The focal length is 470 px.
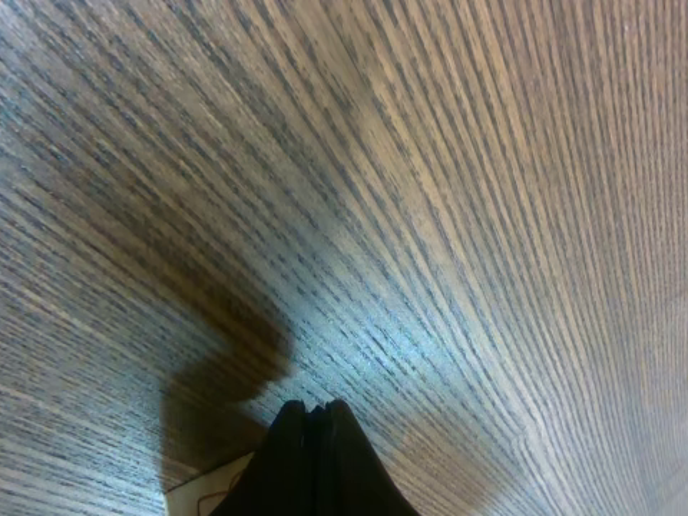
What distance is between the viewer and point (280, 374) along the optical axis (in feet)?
0.325

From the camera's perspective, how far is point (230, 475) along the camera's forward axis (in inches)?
4.03

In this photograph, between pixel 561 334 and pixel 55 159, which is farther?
pixel 561 334

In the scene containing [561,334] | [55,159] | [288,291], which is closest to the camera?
[55,159]

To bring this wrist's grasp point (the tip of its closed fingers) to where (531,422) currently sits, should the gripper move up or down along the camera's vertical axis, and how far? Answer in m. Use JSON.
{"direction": "down", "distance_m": 0.022}

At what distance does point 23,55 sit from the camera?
0.182 feet

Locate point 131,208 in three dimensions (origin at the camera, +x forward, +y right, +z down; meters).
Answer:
(0.070, -0.033, -0.008)

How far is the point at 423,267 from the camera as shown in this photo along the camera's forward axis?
0.338 feet

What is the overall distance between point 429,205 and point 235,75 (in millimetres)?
47

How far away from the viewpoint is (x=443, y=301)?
0.366 feet

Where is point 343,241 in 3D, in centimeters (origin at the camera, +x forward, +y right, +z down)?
(9.0, 0.0, -0.3)

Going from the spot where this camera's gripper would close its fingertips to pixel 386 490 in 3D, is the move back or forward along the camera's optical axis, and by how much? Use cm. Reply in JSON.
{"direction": "back", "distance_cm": 3.5}

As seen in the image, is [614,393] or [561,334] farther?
[614,393]

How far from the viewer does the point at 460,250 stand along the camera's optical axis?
0.106 meters

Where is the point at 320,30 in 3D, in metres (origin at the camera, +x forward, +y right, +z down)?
(0.070, -0.004, -0.035)

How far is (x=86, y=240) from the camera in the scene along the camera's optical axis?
2.71 inches

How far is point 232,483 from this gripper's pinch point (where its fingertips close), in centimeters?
2.5

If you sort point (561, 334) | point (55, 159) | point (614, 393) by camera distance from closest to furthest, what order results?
point (55, 159) < point (561, 334) < point (614, 393)

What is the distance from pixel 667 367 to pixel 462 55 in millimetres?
171

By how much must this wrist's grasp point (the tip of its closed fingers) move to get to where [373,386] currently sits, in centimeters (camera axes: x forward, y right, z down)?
(1.9, 1.3, -0.3)

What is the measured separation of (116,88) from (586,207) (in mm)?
109

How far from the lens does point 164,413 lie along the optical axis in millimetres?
90

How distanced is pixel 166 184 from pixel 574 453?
19.1 centimetres

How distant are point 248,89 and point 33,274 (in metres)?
0.043

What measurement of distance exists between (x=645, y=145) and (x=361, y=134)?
81 millimetres

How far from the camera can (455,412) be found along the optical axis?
13.6 cm

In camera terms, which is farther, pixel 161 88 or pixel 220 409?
pixel 220 409
